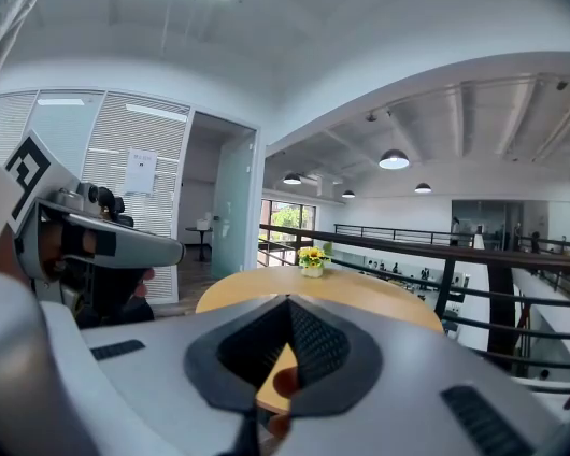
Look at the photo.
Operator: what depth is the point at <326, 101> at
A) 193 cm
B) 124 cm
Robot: B) 124 cm
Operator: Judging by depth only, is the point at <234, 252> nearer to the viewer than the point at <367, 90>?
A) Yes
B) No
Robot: B) No
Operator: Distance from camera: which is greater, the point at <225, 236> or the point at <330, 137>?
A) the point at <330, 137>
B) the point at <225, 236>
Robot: A) the point at <330, 137>
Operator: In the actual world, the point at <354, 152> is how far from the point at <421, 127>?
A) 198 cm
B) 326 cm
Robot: A) 198 cm
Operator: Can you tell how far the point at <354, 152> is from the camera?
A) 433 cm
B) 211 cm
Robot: A) 433 cm
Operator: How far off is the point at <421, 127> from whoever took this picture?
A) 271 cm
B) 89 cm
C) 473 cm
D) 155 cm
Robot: A) 271 cm
